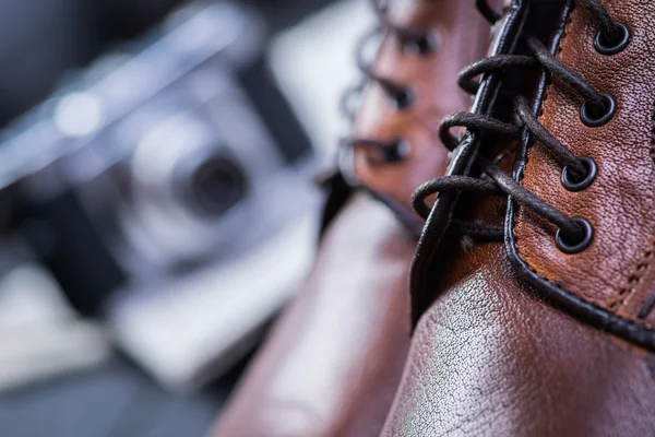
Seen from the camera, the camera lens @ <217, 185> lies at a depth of 16.6 in.
